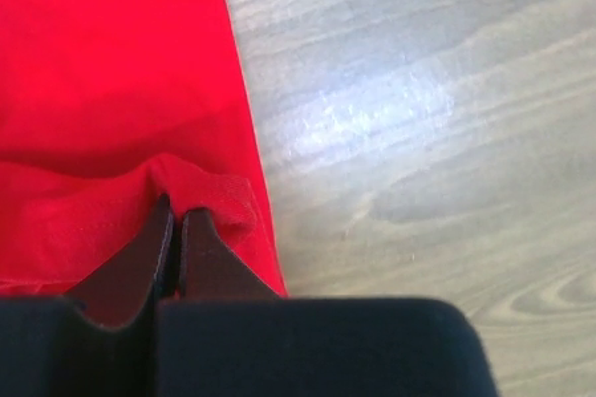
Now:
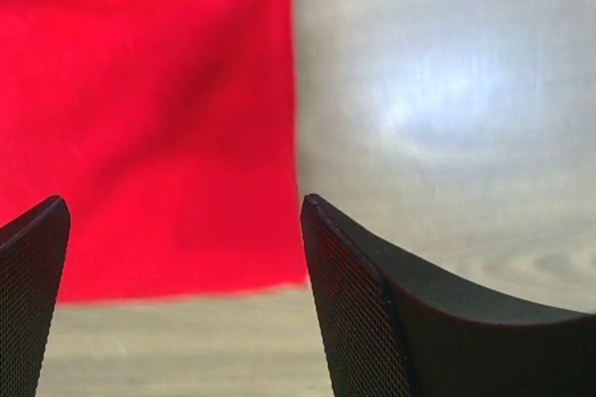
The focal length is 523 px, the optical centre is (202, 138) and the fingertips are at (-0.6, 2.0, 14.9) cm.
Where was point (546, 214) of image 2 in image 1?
[512, 259]
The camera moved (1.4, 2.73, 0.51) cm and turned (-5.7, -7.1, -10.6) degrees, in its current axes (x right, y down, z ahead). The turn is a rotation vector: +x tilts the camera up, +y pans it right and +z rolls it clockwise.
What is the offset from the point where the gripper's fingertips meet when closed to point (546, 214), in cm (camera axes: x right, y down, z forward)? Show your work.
Match in image 1: (512, 259)
Lens distortion: small
Without the rotation = (512, 259) rotated by (5.7, 7.1, 10.6) degrees = (572, 277)
Disparity in y = 277 − 214 = 63 px
Pixels from centre = 277 − 138 = 139 px
Depth = (focal length × move down − pixels from centre × move ahead) / disparity = (523 × 2.73 − 139 × 0.51) / 63 = (1427.79 − 70.89) / 63 = 1356.9 / 63 = 21.5 cm
Right of the camera ≈ 14.3 cm
Down from the camera ≈ 3.2 cm
Offset = (right, down, depth) − fingertips = (14.3, 3.2, 21.5) − (-0.6, 2.0, 14.9) = (14.9, 1.2, 6.6) cm
Would the fingertips close on that exact spot? no
